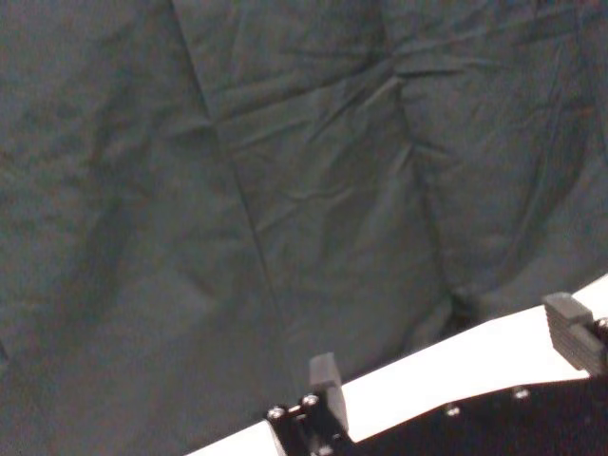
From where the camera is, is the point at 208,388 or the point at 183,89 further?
the point at 208,388

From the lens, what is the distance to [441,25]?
1.608ft

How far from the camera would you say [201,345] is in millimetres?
474

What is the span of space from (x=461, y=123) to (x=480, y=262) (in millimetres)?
136

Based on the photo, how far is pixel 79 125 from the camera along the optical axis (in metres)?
0.409

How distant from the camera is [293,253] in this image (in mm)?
484

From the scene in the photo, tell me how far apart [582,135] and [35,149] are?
46.7 centimetres

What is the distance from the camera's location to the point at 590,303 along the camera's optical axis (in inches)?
20.97

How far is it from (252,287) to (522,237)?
0.862ft

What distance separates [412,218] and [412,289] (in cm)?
6.8

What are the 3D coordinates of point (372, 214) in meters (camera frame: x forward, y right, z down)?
(0.510, 0.055, -0.022)

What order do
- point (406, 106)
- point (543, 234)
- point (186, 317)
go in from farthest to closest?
1. point (543, 234)
2. point (406, 106)
3. point (186, 317)

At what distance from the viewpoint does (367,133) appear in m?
0.495

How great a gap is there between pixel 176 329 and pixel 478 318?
295mm

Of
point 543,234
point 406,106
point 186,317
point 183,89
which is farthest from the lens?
point 543,234

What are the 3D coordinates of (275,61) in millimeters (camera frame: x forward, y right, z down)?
(446, -28, -138)

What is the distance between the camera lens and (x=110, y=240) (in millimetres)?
433

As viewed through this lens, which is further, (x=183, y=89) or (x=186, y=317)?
(x=186, y=317)

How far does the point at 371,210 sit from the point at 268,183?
102mm

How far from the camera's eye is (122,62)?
16.08 inches

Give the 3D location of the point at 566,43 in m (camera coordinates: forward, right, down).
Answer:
(0.515, 0.228, -0.175)

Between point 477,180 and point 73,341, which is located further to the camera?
point 477,180

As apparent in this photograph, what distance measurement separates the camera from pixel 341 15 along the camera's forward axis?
1.534 feet
